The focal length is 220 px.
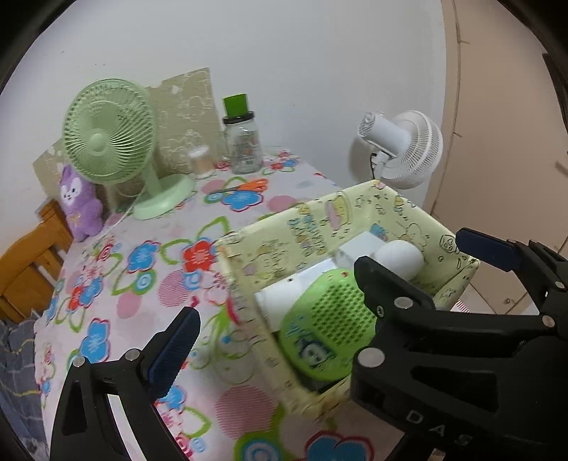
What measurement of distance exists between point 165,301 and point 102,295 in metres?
0.156

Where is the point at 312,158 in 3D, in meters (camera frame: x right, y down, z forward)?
(0.090, -0.306, 0.699)

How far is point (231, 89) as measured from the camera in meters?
0.452

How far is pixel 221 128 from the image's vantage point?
51.5 cm

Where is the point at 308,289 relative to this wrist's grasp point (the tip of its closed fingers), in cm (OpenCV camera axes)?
(1.8, 0.0, 4.5)

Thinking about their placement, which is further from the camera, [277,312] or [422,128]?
[422,128]

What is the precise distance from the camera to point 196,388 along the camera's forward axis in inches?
7.03

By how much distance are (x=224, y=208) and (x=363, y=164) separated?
2.151 feet

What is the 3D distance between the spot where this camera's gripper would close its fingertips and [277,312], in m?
0.073

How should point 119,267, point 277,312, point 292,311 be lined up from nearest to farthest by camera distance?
point 292,311 < point 277,312 < point 119,267

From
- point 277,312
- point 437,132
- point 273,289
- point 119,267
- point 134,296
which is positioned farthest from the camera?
point 437,132

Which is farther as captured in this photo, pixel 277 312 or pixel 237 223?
pixel 237 223

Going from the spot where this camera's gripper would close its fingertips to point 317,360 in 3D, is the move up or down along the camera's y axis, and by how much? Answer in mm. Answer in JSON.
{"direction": "down", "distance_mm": 47}

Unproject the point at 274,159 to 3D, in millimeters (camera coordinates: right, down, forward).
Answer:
(-32, -229, 530)

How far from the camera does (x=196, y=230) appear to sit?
356 mm

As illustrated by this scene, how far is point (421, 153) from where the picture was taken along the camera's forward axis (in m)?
0.502

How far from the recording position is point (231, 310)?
9.65 inches

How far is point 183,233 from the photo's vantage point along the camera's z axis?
356 millimetres

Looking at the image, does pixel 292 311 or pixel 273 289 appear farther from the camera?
pixel 273 289

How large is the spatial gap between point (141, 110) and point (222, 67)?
0.292 m

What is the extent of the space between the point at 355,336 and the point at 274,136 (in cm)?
60.5

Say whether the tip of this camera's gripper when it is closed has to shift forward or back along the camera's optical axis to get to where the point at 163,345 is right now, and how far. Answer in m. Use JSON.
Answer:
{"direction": "back", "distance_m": 0.056}

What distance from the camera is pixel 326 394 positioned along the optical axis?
95mm

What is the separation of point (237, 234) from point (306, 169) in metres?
0.339

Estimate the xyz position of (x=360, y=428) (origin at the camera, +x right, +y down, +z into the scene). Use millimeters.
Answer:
(67, 164, 139)

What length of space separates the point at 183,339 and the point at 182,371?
153 mm

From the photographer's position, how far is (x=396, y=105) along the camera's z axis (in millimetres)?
663
